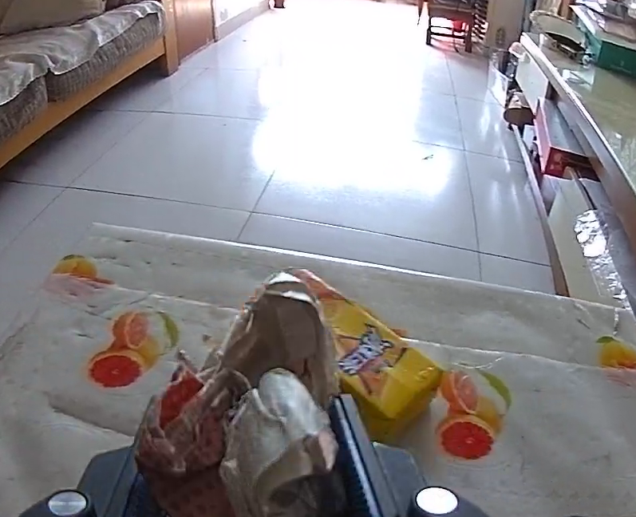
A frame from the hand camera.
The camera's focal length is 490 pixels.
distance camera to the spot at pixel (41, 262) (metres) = 1.05
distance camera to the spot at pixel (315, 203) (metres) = 1.32
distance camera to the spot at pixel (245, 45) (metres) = 2.58
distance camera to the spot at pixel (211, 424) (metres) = 0.09
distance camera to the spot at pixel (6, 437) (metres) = 0.26
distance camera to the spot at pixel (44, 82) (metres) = 1.24
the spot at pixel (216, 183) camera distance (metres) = 1.37
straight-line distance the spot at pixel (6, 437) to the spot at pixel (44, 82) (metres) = 1.33
